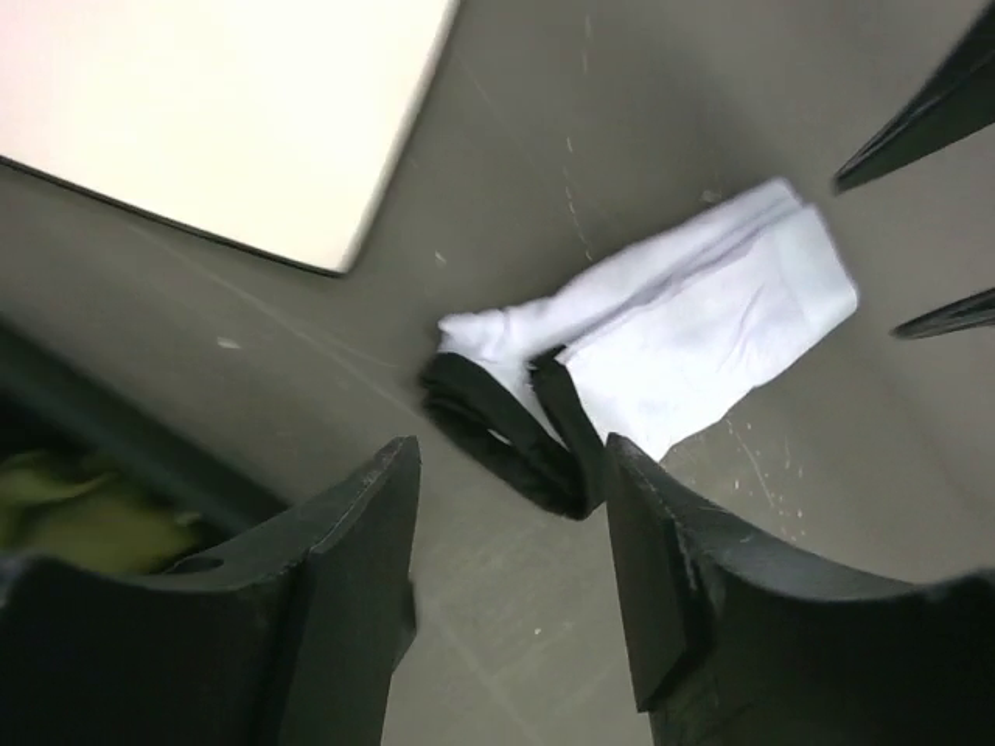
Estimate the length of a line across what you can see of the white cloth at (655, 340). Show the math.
True span ≈ 10.1 cm
Opposite edges: (619, 253), (694, 431)
Apparent span = sqrt((694 - 619)^2 + (431 - 253)^2) = 193 px
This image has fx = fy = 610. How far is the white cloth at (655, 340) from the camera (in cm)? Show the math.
Distance from the camera = focal length * true span / apparent span = 610 * 10.1 / 193 = 31.9 cm
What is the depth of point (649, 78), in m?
0.349
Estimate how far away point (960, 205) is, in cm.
37.7
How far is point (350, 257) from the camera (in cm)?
31.0
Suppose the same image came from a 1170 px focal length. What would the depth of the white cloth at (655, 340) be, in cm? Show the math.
Distance from the camera = focal length * true span / apparent span = 1170 * 10.1 / 193 = 61.2 cm
